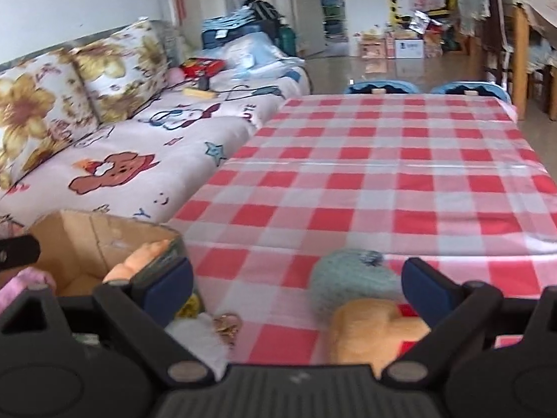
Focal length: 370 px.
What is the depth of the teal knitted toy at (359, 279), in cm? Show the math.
True size ≈ 7.8 cm
Endpoints: (307, 294), (392, 270)
Size in pixels = √((392 - 307)² + (294 - 270)²) = 88 px
Depth = focal length × true size / size in pixels = 370 × 7.8 / 88 = 32.8 cm
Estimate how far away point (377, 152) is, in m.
0.637
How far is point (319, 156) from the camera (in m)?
0.654
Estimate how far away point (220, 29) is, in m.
1.923
